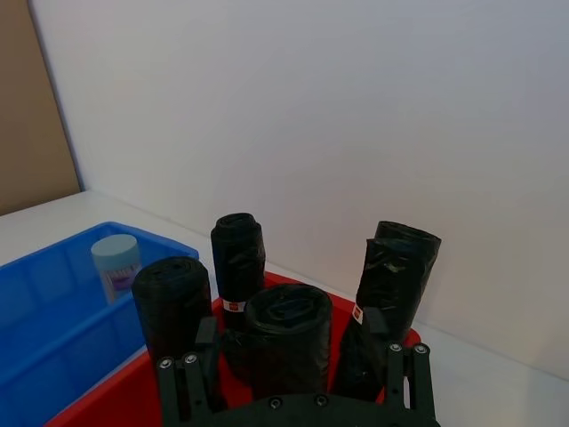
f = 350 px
Does the spot at pixel [215, 82] or the spot at pixel [404, 173] sit farther from the camera? Answer in JSON.
Answer:
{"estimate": "spot at pixel [215, 82]"}
Which one is closer to the lens, the spot at pixel [276, 361] or the spot at pixel [446, 136], in this image? Answer in JSON.
Answer:
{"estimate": "spot at pixel [276, 361]"}
Find the depth of the spot at pixel [375, 347]. In cm, please. Answer in JSON.
Answer:
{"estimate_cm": 14.6}
Along the camera's depth axis, how much farther is the spot at pixel [54, 61] than the spot at pixel [475, 47] (cm)? Answer in JSON.
Answer:
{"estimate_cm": 38.0}
